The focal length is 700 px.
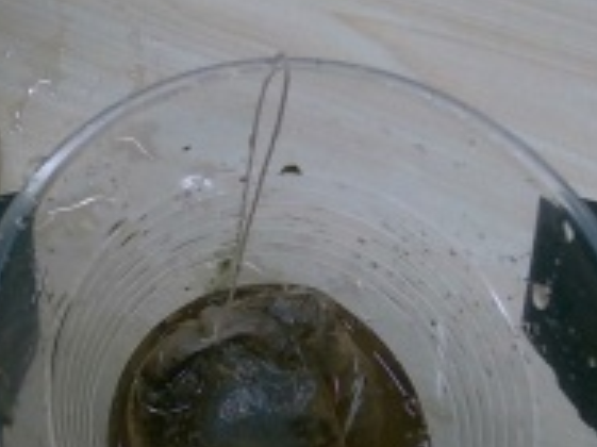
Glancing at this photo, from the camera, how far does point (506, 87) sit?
21.7cm

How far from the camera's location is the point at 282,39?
0.709 ft

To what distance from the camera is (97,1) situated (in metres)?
0.215

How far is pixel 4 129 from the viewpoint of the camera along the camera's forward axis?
18.8 cm

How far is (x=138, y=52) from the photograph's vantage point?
0.679ft

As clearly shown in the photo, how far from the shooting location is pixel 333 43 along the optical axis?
8.58 inches

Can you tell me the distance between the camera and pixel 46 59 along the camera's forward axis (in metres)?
0.202

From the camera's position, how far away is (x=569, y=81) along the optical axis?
22.1 cm

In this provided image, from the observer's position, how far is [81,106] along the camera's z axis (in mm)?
194
